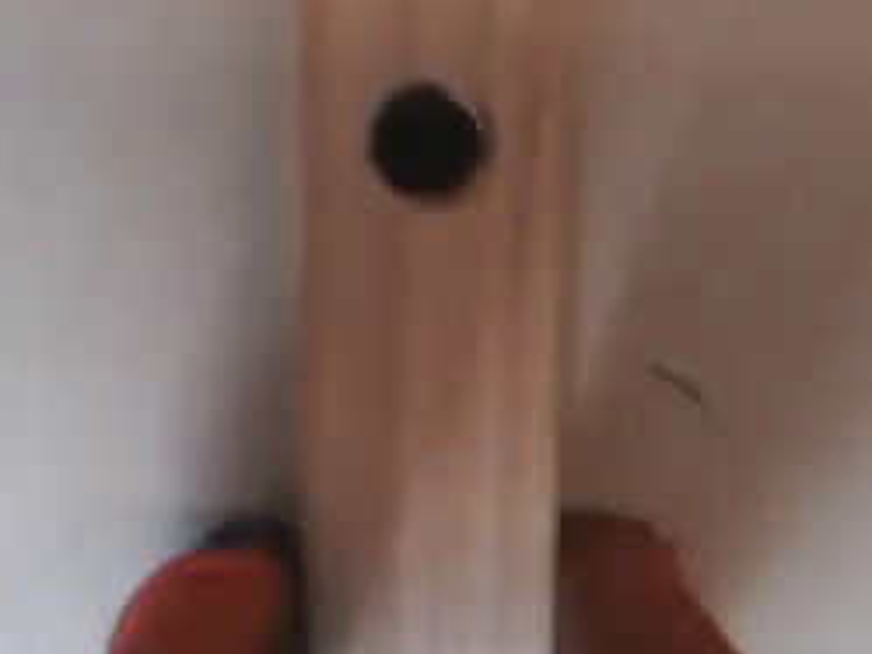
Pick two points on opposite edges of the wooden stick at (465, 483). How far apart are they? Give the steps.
Physical size ≈ 1.5 cm
Opposite edges: (304, 483), (556, 484)
Apparent size = √((556 - 304)² + (484 - 483)²) = 252 px
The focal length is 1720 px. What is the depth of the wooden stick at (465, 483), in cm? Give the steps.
Distance = focal length × physical size / apparent size = 1720 × 1.5 / 252 = 10.2 cm
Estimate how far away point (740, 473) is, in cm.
12.2
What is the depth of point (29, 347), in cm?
11.9
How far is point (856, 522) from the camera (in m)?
0.123
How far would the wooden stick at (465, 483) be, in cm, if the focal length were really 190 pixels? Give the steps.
Distance = focal length × physical size / apparent size = 190 × 1.5 / 252 = 1.1 cm
